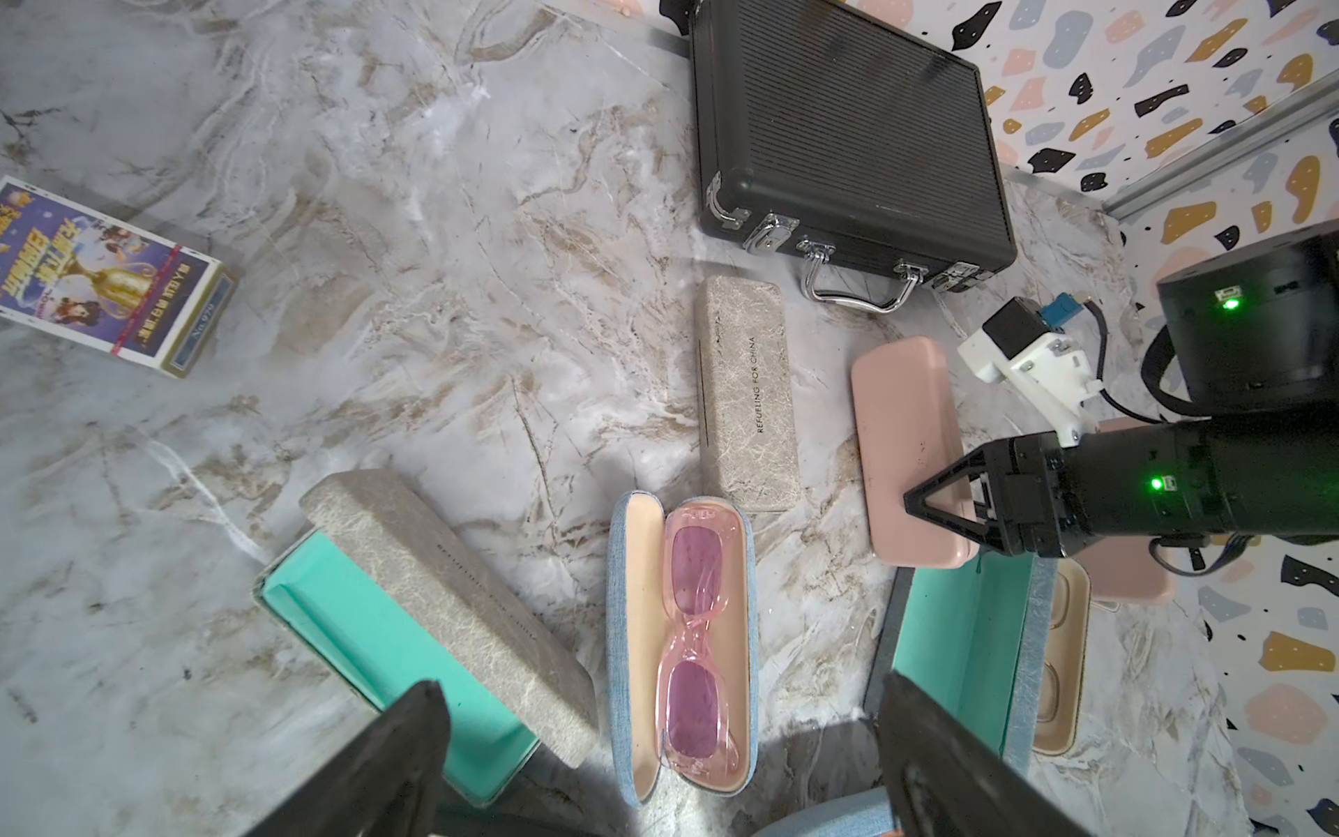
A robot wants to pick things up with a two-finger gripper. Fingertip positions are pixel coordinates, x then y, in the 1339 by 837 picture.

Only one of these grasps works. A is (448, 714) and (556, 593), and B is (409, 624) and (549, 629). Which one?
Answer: A

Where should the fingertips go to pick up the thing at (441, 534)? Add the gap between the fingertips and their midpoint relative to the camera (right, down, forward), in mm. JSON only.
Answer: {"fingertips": [[424, 655], [501, 570]], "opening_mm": 47, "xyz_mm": [-94, 79, 226]}

